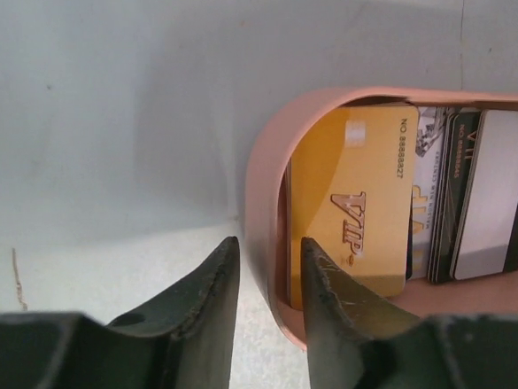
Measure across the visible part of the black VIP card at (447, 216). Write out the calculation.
Physical size ~ 8.4 cm
Edge pixels: (436, 282), (467, 112)
Size in the image = sqrt((467 - 436)**2 + (282 - 112)**2) = 173 px
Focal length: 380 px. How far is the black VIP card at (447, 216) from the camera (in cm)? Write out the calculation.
Distance = focal length * physical size / size in the image = 380 * 8.4 / 173 = 18.5 cm
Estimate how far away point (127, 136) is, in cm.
14.1
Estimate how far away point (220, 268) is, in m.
0.106
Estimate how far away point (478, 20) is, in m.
0.178
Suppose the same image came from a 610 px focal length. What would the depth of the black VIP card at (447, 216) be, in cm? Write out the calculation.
Distance = focal length * physical size / size in the image = 610 * 8.4 / 173 = 29.6 cm
